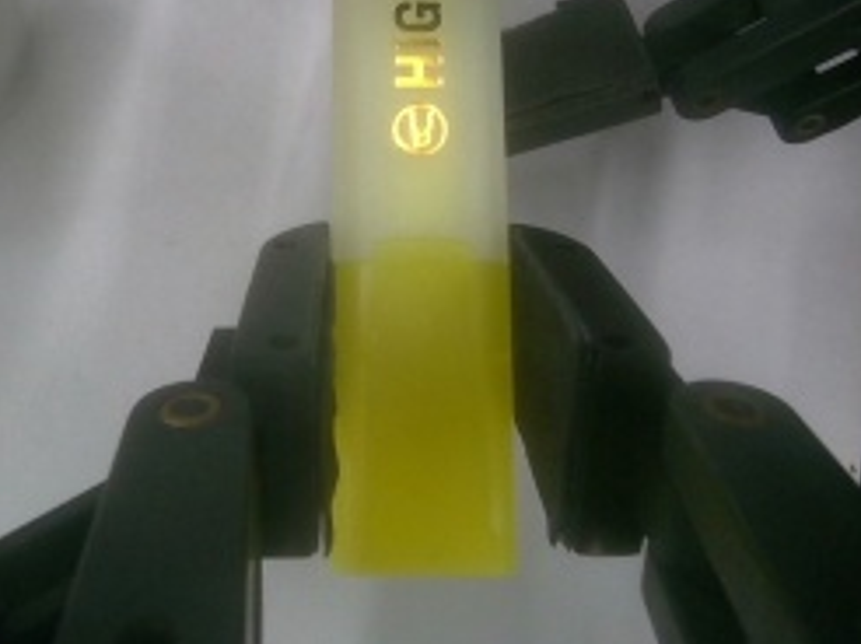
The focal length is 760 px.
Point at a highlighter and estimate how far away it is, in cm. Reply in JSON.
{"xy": [425, 488], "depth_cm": 8.0}
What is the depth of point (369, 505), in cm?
8.0
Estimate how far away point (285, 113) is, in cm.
16.2
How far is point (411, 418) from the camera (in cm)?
8.1
